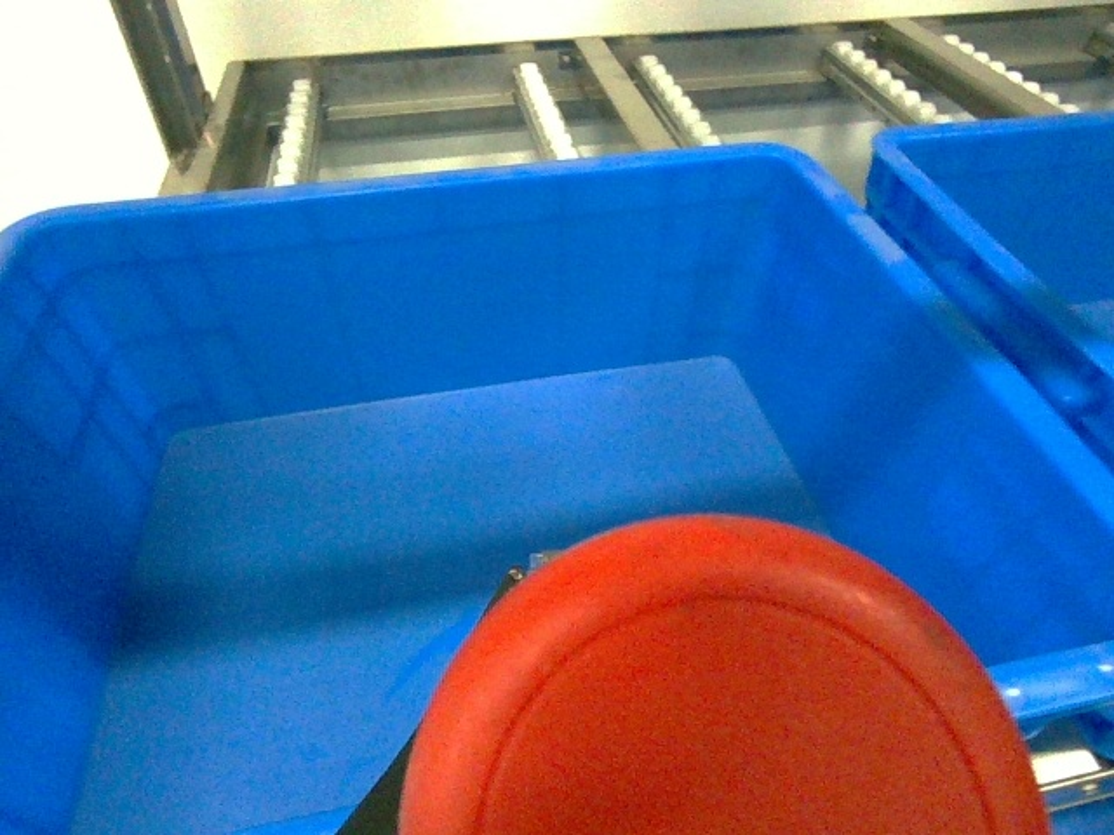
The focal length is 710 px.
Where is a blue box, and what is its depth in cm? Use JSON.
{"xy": [300, 409], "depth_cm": 45.6}
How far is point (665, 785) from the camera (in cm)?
7.0
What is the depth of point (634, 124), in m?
0.76
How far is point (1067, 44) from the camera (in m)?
1.05
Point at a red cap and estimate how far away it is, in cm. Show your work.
Pixel: (702, 674)
Edge pixels: (446, 675), (987, 675)
Apparent size = 987 - 446 = 541 px
Actual size ≈ 5.8 cm
Distance = focal length * actual size / apparent size = 710 * 5.8 / 541 = 7.6 cm
